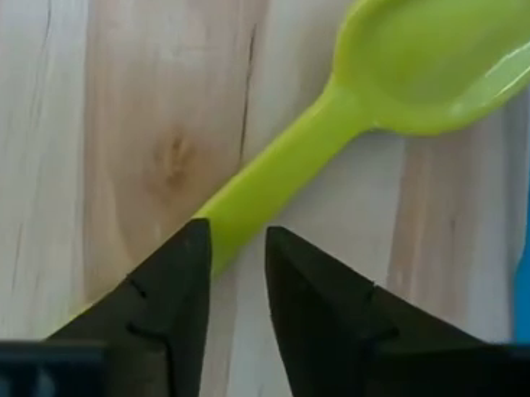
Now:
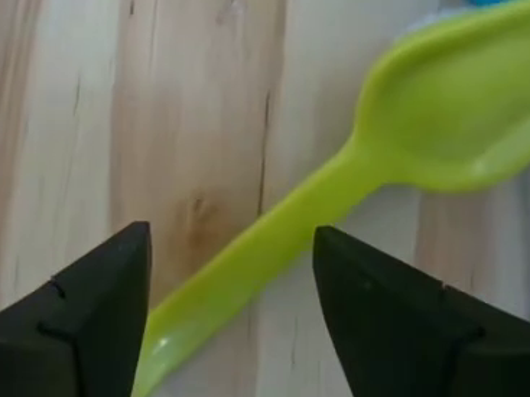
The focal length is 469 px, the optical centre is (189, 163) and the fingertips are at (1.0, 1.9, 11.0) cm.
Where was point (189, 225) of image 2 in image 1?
[168, 165]
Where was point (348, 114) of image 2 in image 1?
[330, 55]
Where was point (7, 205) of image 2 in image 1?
out of view
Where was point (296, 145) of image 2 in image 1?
[282, 82]
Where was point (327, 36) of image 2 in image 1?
out of view
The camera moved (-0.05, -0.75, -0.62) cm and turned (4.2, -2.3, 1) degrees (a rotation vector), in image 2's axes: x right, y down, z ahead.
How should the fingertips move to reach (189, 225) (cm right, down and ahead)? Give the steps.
In image 1: (168, 165)
Lens distortion: small
Corrected for the turn = (168, 165) rotated by (-4.2, 2.3, -1) degrees = (187, 200)
Parallax in y = 200 - 225 = -25 px
Pixels from centre = 200 - 163 = 37 px
Depth = (focal length * move down - pixels from centre * move ahead) / parallax = (469 * (-0.75) - 37 * (-0.62)) / (-25) = (-351.75 - (-22.94)) / (-25) = -328.81 / (-25) = 13.2 cm
Right of the camera = (x - centre x) * depth / focal length = (189 - 189) * 13.2 / 469 = 0.0 cm
Down from the camera = (y - centre y) * depth / focal length = (225 - 163) * 13.2 / 469 = 1.7 cm
Offset = (right, down, depth) - fingertips = (0.0, 1.7, 13.2) - (1.0, 1.9, 11.0) = (-1.0, -0.2, 2.2) cm
Is that point where the fingertips would close? no
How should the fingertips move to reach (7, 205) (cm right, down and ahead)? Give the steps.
In image 1: out of view, so can't triangulate
Depth ≈ 11.7 cm
Right of the camera = (x - centre x) * depth / focal length = (7 - 189) * 11.7 / 469 = -4.5 cm
Down from the camera = (y - centre y) * depth / focal length = (205 - 163) * 11.7 / 469 = 1.0 cm
Offset = (right, down, depth) - fingertips = (-4.5, 1.0, 11.7) - (1.0, 1.9, 11.0) = (-5.5, -0.9, 0.7) cm
Is that point where the fingertips would close? no
